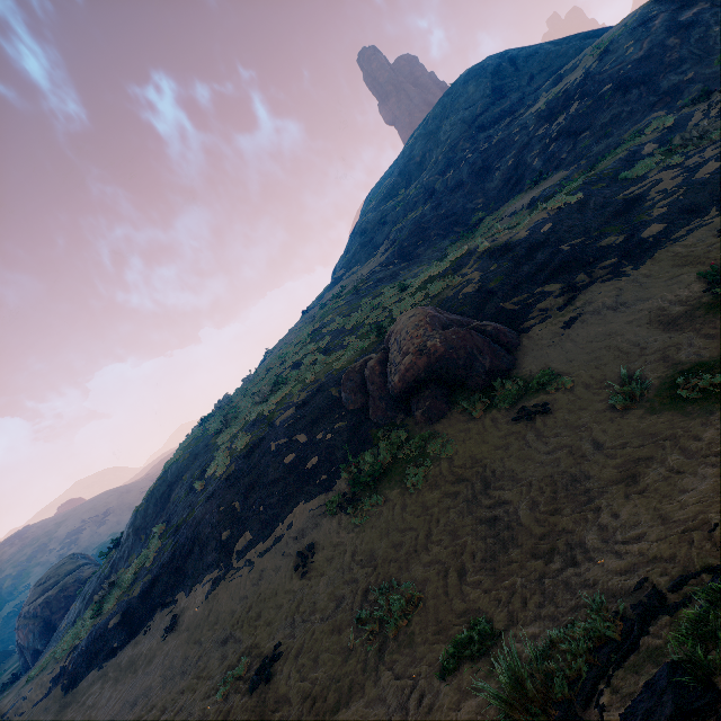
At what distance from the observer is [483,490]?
6457 mm

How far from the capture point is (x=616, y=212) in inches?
485

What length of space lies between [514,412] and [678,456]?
3.81 meters

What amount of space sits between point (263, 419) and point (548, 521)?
12.6 m

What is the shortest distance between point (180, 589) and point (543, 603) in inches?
492

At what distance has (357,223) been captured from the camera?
45.0 metres

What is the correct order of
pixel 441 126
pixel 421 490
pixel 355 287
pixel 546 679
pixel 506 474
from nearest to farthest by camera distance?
1. pixel 546 679
2. pixel 506 474
3. pixel 421 490
4. pixel 355 287
5. pixel 441 126

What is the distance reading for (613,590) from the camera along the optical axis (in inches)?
120

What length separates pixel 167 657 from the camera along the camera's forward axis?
9180 millimetres

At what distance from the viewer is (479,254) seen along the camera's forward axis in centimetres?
1540

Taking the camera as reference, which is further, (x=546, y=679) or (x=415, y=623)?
(x=415, y=623)

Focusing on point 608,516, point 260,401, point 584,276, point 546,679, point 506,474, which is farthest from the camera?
point 260,401

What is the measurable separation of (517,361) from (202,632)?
1062 centimetres

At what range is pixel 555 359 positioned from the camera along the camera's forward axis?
861cm

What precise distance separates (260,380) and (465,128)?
29650mm

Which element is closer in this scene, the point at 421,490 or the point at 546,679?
the point at 546,679

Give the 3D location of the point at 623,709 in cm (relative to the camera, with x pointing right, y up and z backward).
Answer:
(146, -193, -200)

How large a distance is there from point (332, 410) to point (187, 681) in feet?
25.4

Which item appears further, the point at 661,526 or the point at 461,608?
the point at 461,608

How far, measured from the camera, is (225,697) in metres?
6.13

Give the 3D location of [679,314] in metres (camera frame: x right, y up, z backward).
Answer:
(6.30, 0.90, -7.11)

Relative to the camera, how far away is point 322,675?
4.98 m

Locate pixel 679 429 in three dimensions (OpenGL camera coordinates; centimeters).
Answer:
(408, -89, -461)
